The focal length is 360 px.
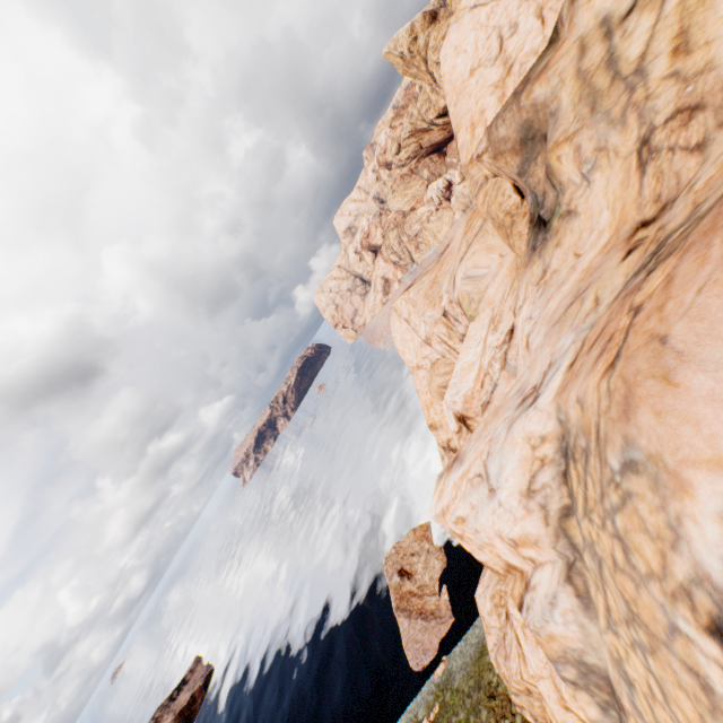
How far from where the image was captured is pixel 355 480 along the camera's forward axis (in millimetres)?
72312

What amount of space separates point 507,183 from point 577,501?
51.1 feet

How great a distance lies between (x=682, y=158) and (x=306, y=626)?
2681 inches

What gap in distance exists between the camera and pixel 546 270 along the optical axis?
41.0 ft

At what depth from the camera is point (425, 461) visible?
174 ft

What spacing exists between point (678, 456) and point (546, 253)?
11.3 metres

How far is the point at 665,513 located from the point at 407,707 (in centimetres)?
4118

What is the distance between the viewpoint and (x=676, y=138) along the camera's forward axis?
705 cm

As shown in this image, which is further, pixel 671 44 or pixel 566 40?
pixel 566 40

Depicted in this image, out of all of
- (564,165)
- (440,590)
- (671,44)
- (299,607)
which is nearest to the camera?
(671,44)

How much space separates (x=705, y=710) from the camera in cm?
316

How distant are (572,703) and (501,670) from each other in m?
7.77

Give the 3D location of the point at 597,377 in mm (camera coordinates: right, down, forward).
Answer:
(2978, 207, 4570)

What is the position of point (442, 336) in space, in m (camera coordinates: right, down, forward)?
(5.85, -1.84, 26.19)

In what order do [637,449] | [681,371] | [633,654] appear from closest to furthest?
[681,371] < [637,449] < [633,654]

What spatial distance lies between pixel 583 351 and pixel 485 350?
10689mm

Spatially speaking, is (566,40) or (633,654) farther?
(566,40)

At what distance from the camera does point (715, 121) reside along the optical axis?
6.25 meters

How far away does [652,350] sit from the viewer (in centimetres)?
339

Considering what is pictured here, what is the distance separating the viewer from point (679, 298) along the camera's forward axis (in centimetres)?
352

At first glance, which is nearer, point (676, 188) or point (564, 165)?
point (676, 188)

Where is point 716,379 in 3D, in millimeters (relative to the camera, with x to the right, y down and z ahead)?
(2841, 140, 2891)

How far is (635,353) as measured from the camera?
3.71 metres
